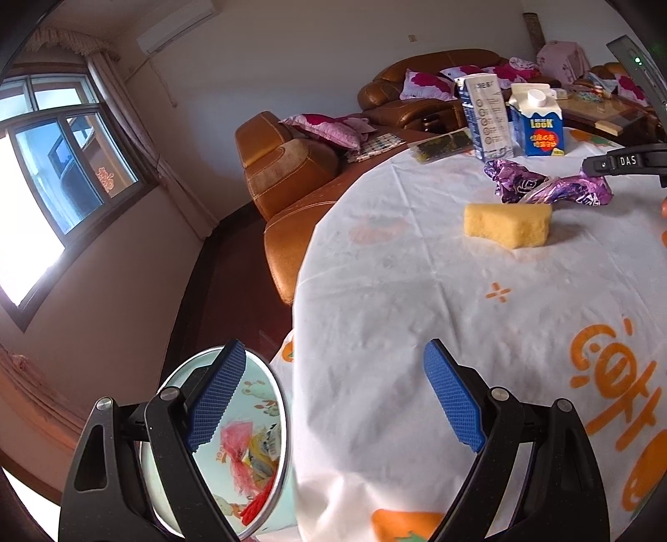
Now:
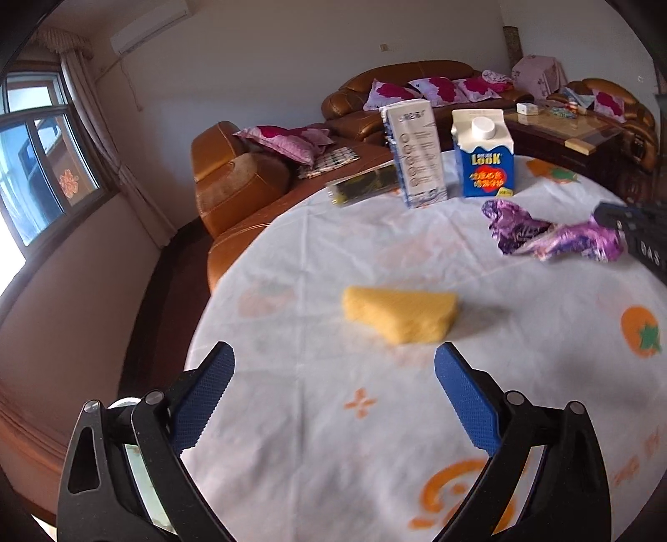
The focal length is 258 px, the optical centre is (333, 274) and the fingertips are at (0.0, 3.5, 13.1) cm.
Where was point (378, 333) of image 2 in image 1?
[494, 242]
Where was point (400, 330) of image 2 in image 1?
[517, 231]
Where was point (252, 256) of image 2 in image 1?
[350, 202]
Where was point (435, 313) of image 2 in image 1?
[541, 215]
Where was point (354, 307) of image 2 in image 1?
[475, 220]
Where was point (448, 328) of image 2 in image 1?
[546, 236]
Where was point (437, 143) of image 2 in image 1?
[503, 108]
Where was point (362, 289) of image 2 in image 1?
[479, 205]
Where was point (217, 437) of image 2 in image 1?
[361, 347]
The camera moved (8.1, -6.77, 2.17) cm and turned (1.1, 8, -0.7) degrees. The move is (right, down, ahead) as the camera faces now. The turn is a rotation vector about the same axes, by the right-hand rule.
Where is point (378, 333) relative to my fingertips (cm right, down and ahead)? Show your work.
Match in image 1: (494, 242)
Lens distortion: too large to triangulate
Estimated depth ≈ 19.4 cm
Right of the camera ≈ 3.4 cm
Down from the camera ≈ 4.6 cm
Offset = (right, down, depth) - fingertips = (3.4, 4.6, 19.4) - (0.0, 3.5, 13.1) = (3.4, 1.1, 6.3) cm
Between the fingers? no
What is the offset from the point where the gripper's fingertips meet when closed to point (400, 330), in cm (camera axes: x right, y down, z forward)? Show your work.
Match in image 1: (517, 231)
Lens distortion: too large to triangulate
Estimated depth ≈ 16.8 cm
Right of the camera ≈ 4.5 cm
Down from the camera ≈ 3.9 cm
Offset = (right, down, depth) - fingertips = (4.5, 3.9, 16.8) - (0.0, 3.5, 13.1) = (4.5, 0.4, 3.7) cm
Between the fingers? no
